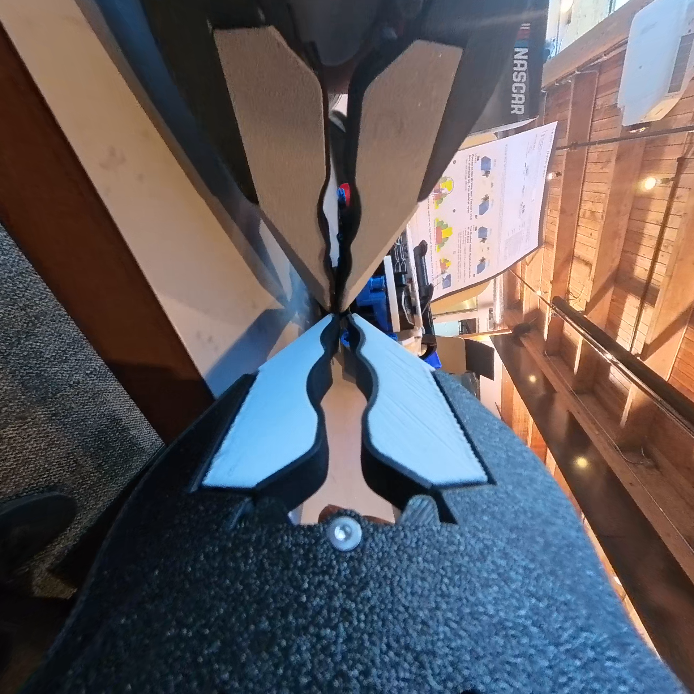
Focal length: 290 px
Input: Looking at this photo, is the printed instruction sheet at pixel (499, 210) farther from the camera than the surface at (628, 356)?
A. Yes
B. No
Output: B
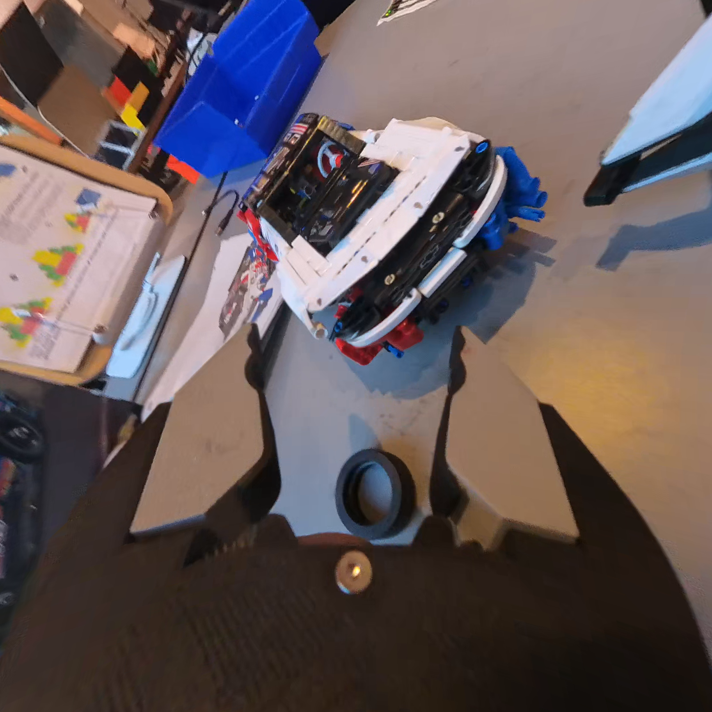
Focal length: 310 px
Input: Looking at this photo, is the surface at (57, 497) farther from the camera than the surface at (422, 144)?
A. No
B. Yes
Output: B
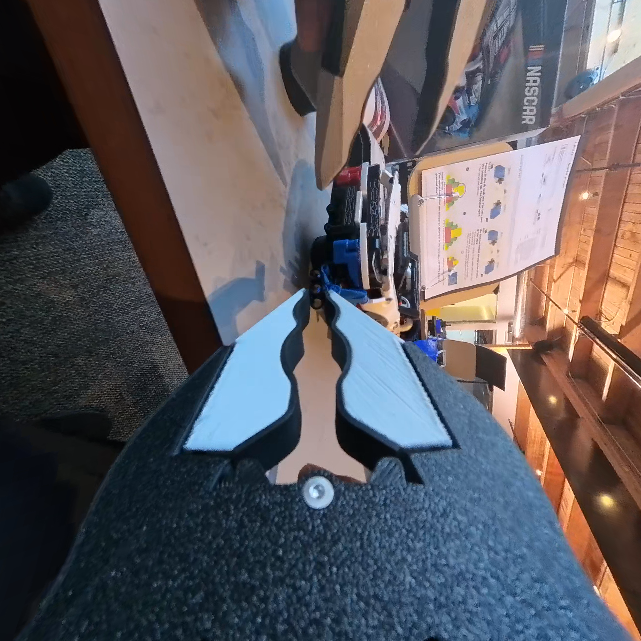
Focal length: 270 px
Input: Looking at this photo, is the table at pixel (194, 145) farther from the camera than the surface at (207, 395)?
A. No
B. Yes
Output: B
